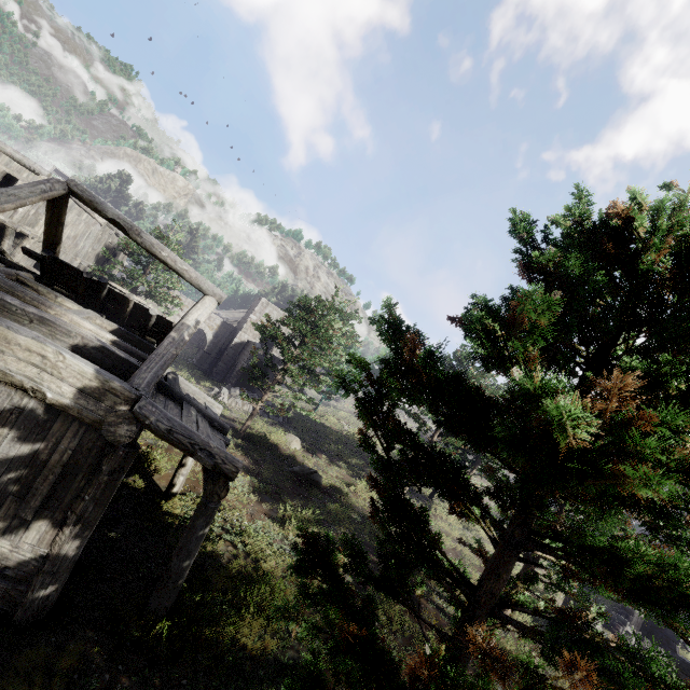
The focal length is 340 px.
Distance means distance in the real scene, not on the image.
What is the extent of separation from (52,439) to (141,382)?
62.8 inches

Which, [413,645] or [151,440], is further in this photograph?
[151,440]

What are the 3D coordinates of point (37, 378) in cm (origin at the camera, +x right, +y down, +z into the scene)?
(-508, 56, 569)

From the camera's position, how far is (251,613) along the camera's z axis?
7.89 meters

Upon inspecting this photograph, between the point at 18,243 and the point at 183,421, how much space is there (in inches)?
758

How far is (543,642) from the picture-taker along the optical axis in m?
3.57

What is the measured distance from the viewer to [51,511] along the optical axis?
591 cm

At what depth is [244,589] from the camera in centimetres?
841

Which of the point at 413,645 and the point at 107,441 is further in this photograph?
the point at 413,645

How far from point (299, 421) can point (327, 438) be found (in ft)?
9.27

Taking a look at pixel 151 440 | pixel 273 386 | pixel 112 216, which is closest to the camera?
pixel 112 216

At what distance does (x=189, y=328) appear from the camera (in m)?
9.02

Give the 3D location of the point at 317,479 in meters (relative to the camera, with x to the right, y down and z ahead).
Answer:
(-1.46, 7.11, 18.27)

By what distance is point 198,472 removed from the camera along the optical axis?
1347cm

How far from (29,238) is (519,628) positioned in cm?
2569

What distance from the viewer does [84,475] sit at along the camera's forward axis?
20.0 ft

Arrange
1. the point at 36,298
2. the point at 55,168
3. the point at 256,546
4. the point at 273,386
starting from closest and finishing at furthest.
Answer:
the point at 36,298 → the point at 256,546 → the point at 273,386 → the point at 55,168

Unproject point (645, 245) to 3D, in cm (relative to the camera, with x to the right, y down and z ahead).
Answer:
(360, -120, 414)

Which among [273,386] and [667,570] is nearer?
[667,570]

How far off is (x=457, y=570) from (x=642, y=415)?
374 cm

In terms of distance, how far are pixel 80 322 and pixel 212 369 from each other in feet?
89.0

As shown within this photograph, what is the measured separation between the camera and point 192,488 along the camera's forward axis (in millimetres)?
12406

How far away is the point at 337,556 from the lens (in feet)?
18.7
